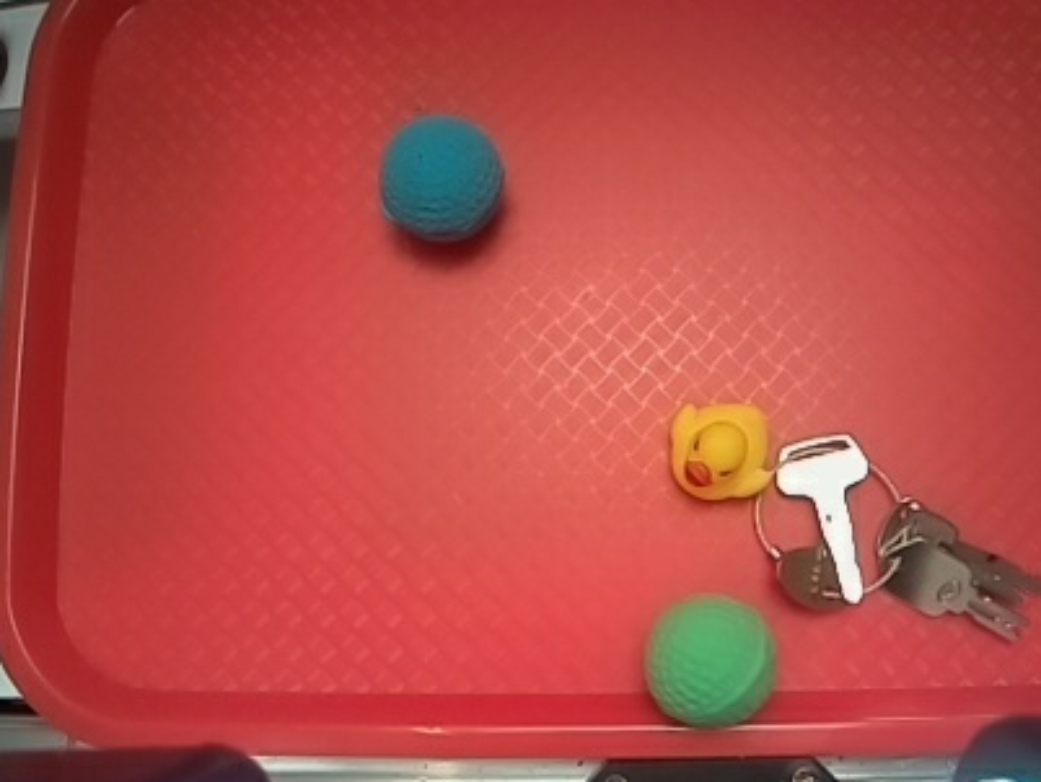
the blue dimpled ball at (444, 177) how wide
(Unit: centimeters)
Looks like 4.0 centimeters.

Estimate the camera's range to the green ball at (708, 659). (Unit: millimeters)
Somewhere near 259 millimeters.

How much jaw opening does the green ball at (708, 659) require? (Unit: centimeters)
I'd estimate 4.0 centimeters.

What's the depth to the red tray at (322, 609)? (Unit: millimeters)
Somewhere near 294 millimeters.

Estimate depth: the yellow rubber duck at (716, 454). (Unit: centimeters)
Depth: 26.8 centimeters.

